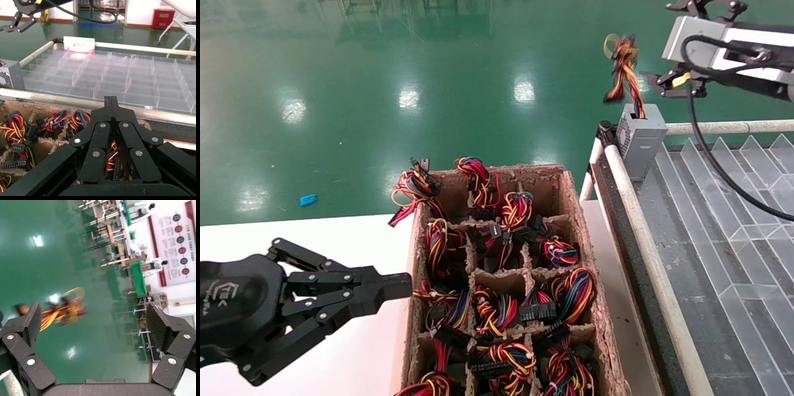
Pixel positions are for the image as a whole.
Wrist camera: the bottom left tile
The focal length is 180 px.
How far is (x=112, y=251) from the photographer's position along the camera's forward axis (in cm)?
449.4

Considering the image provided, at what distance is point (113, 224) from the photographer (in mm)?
3848

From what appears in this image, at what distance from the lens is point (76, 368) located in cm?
224.5

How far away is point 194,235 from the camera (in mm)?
5561

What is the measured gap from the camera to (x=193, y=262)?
18.676ft

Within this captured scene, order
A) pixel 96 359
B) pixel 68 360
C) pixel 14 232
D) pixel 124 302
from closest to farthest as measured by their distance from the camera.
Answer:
pixel 14 232, pixel 68 360, pixel 96 359, pixel 124 302

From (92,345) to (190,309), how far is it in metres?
4.17

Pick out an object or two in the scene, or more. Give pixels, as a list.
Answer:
- wires (64, 309)

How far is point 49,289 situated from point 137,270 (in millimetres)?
3408

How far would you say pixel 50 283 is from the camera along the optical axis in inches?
79.16

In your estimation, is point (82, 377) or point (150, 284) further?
point (150, 284)

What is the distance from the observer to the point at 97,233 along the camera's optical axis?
3.70 m

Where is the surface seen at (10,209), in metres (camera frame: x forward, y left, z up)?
(1.573, 0.809, 0.814)

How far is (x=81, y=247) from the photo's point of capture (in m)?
3.13

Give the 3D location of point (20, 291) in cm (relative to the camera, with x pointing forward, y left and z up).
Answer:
(152.8, 69.4, 6.0)

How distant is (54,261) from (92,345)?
4.843 feet

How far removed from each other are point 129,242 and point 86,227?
98.6 cm

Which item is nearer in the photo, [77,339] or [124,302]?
[77,339]
